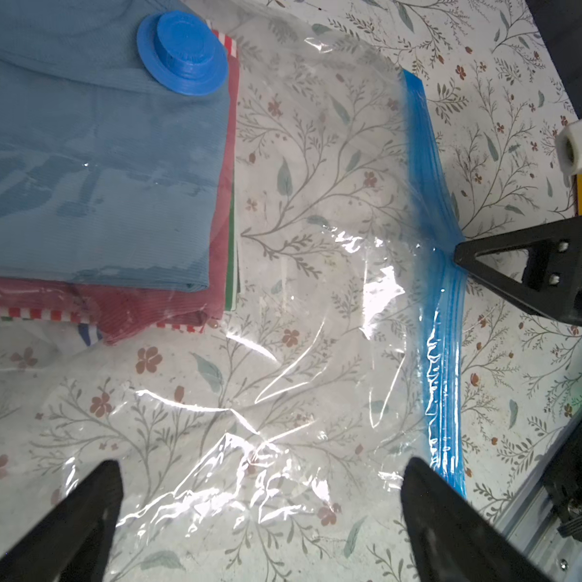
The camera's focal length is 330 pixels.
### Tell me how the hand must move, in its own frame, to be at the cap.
0.043 metres left; 0.116 metres up; 0.151 metres forward.

